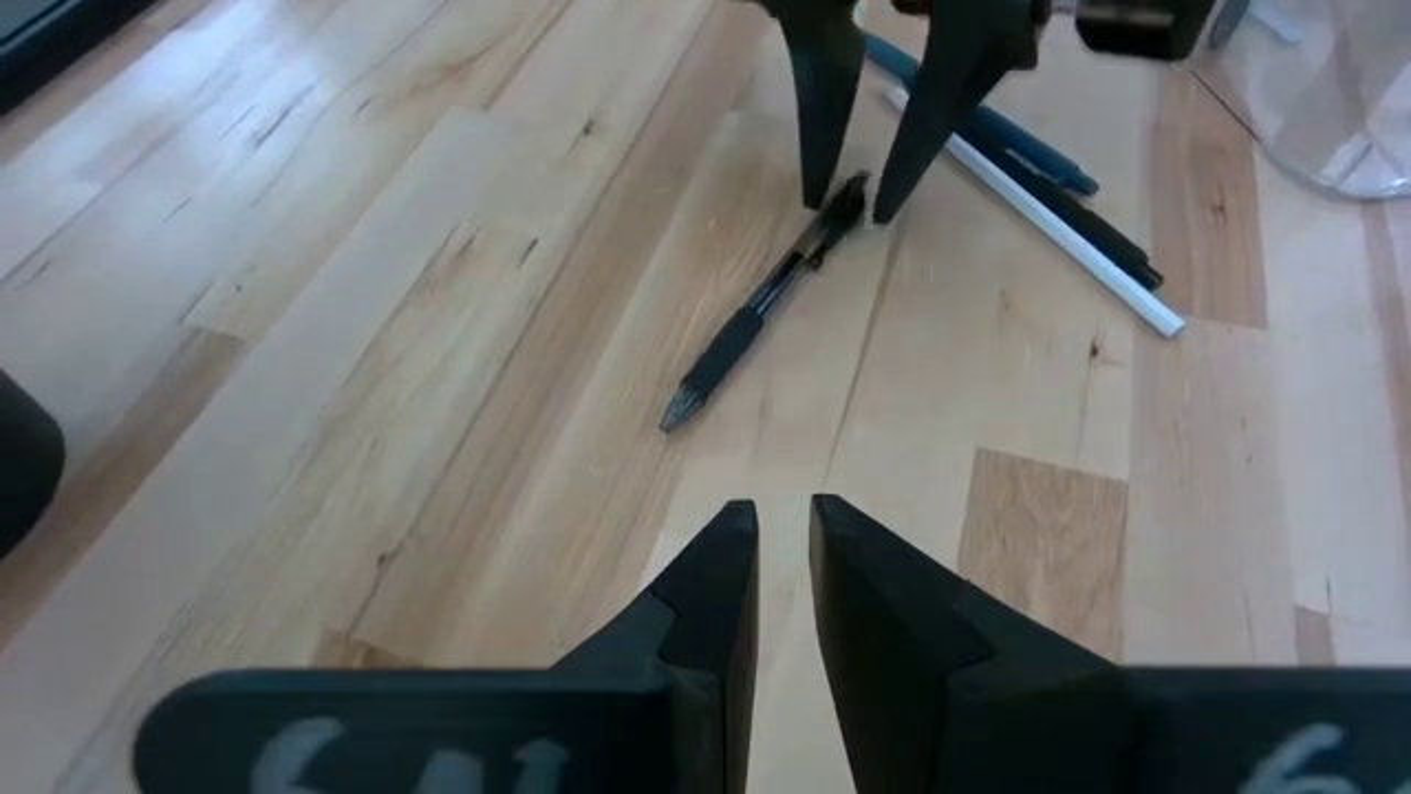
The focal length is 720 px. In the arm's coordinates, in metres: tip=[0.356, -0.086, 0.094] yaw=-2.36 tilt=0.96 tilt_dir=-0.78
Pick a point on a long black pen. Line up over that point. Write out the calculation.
Long black pen: pixel (834, 221)
Spot straight below the gripper: (759, 690)
Gap right in the image: about 0.037 m
Gap up in the image: about 0.175 m
Image right, in the arm's axes = (cos(yaw), sin(yaw)) = (cos(-2.36), sin(-2.36)) = (-0.710, -0.704)
Image up, in the arm's axes = (-sin(yaw), cos(yaw)) = (0.704, -0.710)
Move = gap right * image right + gap up * image up = 0.037 * (-0.710, -0.704) + 0.175 * (0.704, -0.710) = (0.097, -0.150) m
Target = tip + move = (0.356, -0.086) + (0.097, -0.150) = (0.453, -0.236) m
Length of the move = sqrt(0.097^2 + (-0.150)^2) = 0.179 m
Already lined up (within 0.02 m)? 0.179 >= 0.02, so no
